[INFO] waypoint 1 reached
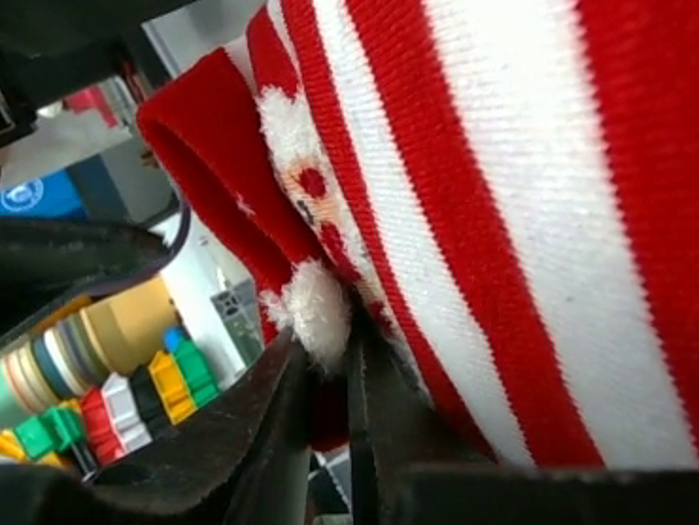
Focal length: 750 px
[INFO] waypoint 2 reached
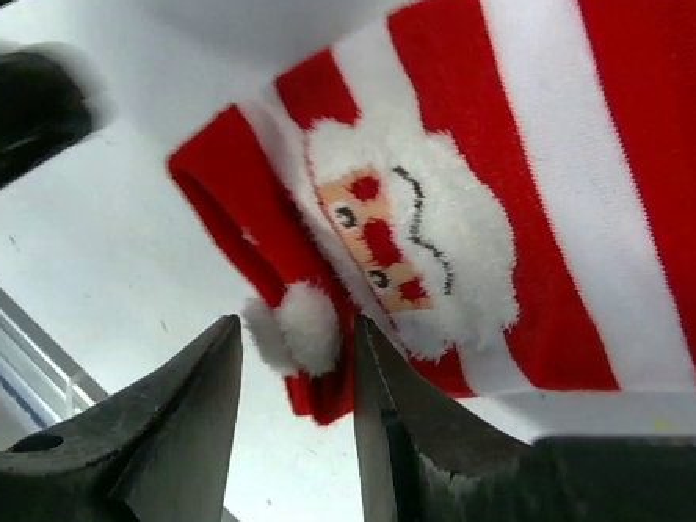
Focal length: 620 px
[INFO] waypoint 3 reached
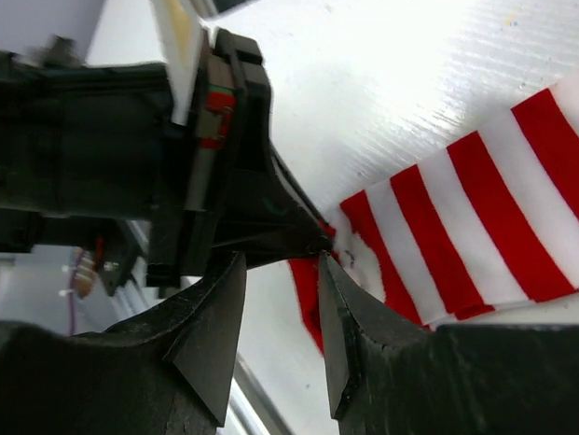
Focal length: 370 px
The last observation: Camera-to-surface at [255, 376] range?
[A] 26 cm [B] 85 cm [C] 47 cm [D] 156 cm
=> A
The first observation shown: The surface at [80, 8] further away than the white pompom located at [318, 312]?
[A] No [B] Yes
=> B
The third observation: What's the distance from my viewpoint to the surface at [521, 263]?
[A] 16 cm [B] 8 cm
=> A
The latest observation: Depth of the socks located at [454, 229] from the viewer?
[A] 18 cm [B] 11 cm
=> A
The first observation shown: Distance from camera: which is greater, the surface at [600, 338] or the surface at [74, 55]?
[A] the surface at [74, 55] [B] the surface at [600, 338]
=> A
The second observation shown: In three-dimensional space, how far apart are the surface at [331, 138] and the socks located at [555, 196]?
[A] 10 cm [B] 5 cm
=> B
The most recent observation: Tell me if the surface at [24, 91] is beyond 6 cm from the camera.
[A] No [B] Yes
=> B
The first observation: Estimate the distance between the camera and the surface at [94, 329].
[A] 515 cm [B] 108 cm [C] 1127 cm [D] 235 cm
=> D
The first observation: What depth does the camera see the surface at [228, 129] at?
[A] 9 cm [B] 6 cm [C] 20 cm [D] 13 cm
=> D
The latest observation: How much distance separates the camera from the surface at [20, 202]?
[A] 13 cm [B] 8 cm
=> A
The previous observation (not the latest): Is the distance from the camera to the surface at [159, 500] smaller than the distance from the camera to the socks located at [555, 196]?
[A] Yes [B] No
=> A
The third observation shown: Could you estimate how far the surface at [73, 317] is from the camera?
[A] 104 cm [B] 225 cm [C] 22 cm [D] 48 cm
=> D
